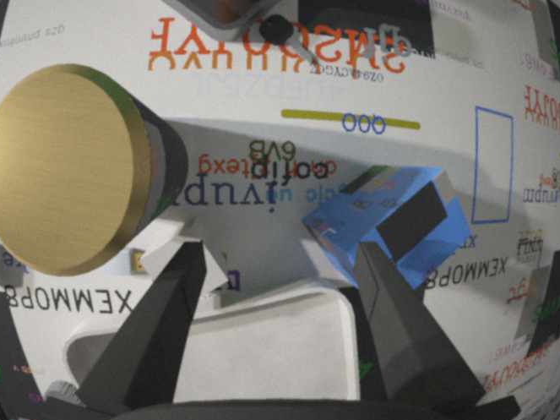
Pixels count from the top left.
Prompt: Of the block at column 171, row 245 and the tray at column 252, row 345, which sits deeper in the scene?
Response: the tray

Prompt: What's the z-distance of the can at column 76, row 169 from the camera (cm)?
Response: 7 cm

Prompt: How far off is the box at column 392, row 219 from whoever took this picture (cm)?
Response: 14 cm

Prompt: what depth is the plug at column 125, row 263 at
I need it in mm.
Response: 186 mm

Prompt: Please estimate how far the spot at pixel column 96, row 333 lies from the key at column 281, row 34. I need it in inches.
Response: 10 in

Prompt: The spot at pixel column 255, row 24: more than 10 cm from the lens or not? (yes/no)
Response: yes

